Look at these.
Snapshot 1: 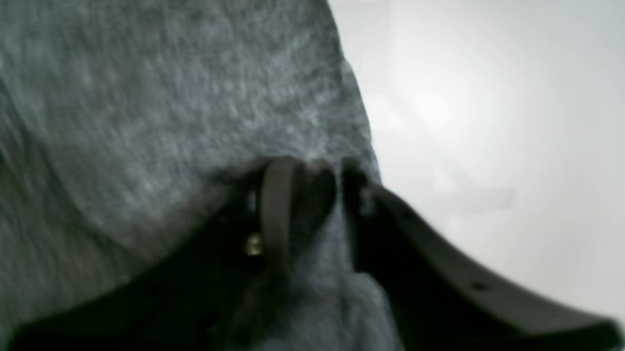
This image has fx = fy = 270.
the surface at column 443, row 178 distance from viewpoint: 11.6 cm.
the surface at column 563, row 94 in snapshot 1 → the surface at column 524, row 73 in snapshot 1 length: 2.0 cm.
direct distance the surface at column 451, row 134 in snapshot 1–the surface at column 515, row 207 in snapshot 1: 4.7 cm.
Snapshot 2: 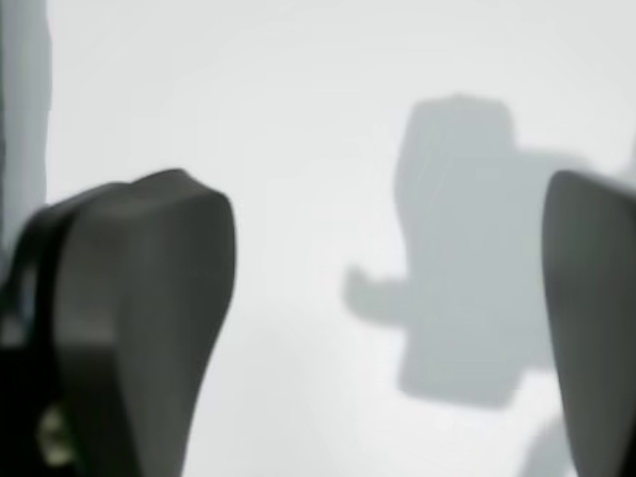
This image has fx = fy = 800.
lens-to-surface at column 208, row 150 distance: 23.5 cm.
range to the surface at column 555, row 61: 20.4 cm.
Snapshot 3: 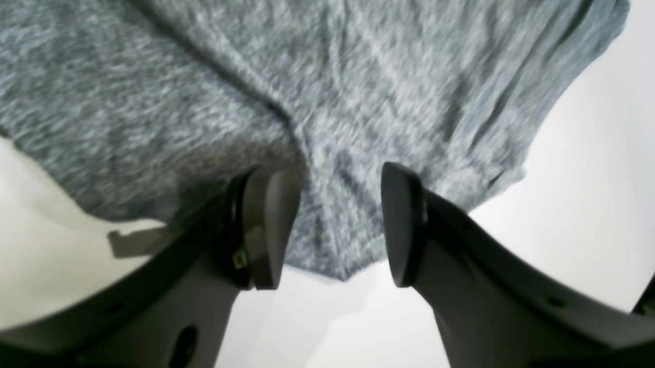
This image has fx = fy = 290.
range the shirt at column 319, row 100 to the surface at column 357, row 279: 10.0 cm.
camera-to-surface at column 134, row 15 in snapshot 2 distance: 24.2 cm.
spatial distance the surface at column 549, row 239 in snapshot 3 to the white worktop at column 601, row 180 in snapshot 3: 6.7 cm.
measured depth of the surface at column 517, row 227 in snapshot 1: 12.1 cm.
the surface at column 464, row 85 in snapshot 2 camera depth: 21.1 cm.
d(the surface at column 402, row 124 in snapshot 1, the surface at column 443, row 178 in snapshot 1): 3.1 cm.
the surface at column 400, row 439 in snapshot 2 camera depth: 21.7 cm.
